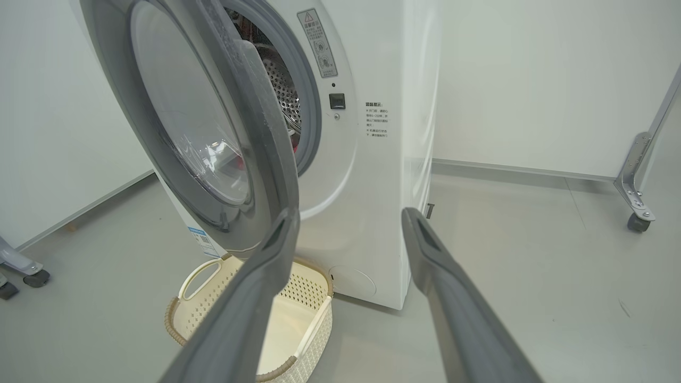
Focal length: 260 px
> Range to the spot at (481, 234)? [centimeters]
67.6
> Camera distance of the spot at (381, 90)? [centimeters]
29.0
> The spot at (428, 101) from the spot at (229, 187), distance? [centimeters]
37.6
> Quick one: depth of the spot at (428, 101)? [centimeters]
46.5
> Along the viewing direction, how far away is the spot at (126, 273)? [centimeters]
71.4
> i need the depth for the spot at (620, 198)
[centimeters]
71.3
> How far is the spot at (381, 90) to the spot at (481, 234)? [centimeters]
54.9
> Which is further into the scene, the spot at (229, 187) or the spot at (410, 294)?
spot at (410, 294)
